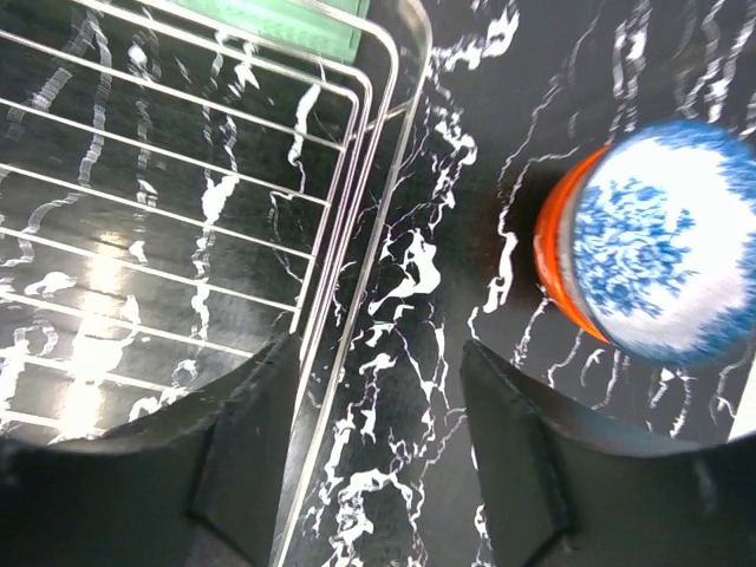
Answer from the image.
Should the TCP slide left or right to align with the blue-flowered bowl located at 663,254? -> Right.
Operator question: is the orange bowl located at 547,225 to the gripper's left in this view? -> No.
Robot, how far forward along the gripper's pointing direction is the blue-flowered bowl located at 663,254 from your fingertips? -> Approximately 10.3 centimetres.
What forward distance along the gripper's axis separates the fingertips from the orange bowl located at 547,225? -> Approximately 9.8 centimetres.
